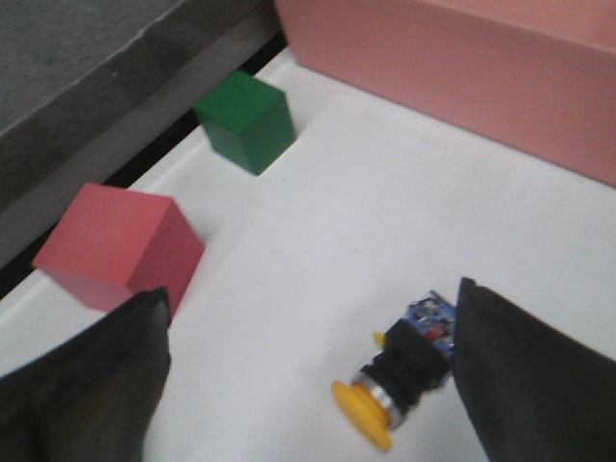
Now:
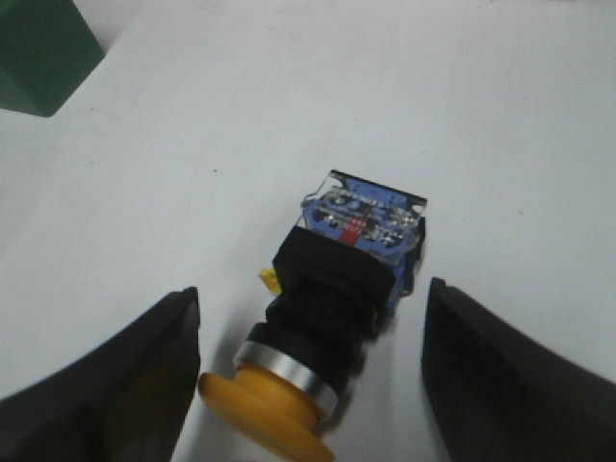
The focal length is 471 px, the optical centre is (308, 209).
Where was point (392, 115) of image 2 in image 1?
[480, 248]
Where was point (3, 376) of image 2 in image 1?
[215, 342]
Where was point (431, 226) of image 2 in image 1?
hidden
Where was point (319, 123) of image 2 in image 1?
[429, 238]
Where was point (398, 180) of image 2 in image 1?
hidden
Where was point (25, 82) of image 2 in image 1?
[252, 159]
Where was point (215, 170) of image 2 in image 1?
[354, 250]
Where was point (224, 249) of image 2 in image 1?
[350, 306]
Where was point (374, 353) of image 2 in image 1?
[427, 400]
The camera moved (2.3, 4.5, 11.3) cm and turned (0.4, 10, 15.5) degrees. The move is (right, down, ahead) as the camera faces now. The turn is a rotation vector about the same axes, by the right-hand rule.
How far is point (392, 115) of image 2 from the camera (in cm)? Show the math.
Match in image 1: (480, 248)
Lens distortion: small
Corrected for the turn = (480, 248) rotated by (-0.4, -10, -15.5) degrees = (397, 215)
Shift in y = 215 - 115 = 100 px
Pixels from centre = 215 - 209 = 6 px
Depth = (focal length × move down - pixels from centre × move ahead) / shift = (471 × 4.5 - 6 × 11.3) / 100 = (2119.5 - 67.8) / 100 = 2051.7 / 100 = 20.5 cm
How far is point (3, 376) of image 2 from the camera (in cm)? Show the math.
Match in image 1: (215, 342)
Lens distortion: small
Corrected for the turn = (215, 342) rotated by (-0.4, -10, -15.5) degrees = (169, 384)
Shift in x = 169 - 3 = 166 px
Pixels from centre = 169 - 308 = -139 px
Depth = (focal length × move right - pixels from centre × move ahead) / shift = (471 × 2.3 - (-139) × 11.3) / 166 = (1083.3 - (-1570.7)) / 166 = 2654 / 166 = 16.0 cm
